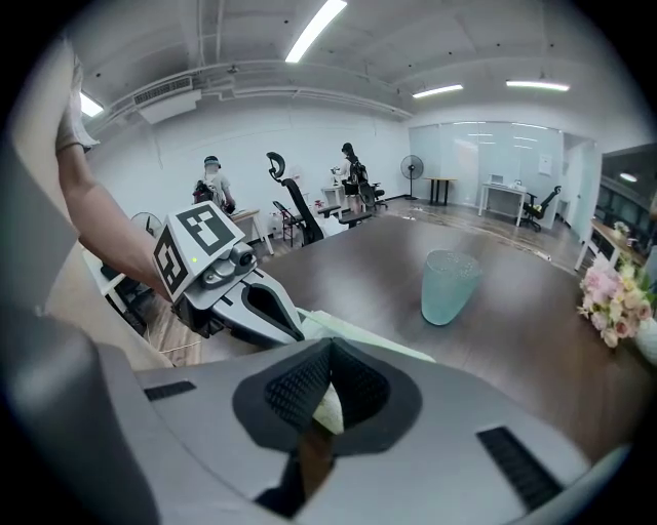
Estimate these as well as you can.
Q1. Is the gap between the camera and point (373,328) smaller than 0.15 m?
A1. no

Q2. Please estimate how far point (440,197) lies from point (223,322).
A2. They're about 5.523 m apart.

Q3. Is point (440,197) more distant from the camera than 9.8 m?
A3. no

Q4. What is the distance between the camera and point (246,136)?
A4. It's about 2.267 m away.

